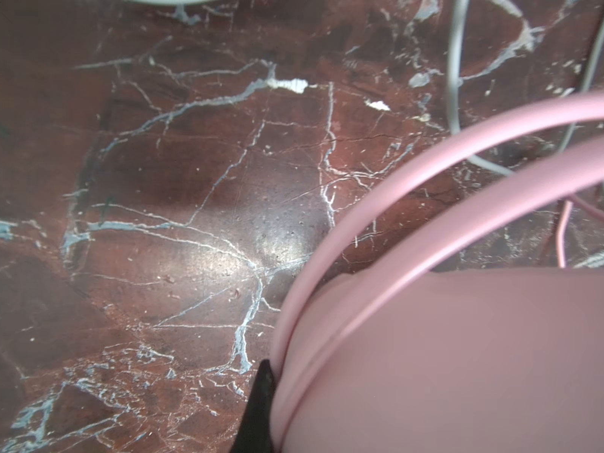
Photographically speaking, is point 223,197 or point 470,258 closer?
point 223,197

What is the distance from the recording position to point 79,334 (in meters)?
0.140

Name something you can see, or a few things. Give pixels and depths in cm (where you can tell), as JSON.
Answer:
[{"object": "close pink headset", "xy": [466, 353]}, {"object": "marble table", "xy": [215, 255], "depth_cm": 15.0}]

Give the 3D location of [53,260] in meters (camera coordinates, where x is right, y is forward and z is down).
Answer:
(-0.131, 0.122, 0.017)

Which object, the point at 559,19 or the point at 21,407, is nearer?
the point at 21,407

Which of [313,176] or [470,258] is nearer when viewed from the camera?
[313,176]

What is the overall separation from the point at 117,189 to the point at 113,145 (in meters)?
0.020

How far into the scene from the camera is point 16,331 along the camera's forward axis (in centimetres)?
12.8

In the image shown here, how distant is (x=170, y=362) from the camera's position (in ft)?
0.543

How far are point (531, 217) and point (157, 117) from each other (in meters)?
0.282

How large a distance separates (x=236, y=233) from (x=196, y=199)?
29mm

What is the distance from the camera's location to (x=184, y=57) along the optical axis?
4.43 inches

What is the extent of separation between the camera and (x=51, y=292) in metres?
0.127

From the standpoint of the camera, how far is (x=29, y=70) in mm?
96

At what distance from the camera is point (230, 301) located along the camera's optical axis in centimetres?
16.4

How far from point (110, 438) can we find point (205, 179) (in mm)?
192

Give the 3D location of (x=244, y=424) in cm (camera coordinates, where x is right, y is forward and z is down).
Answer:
(-1.5, 6.4, 4.7)

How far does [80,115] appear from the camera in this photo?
107mm
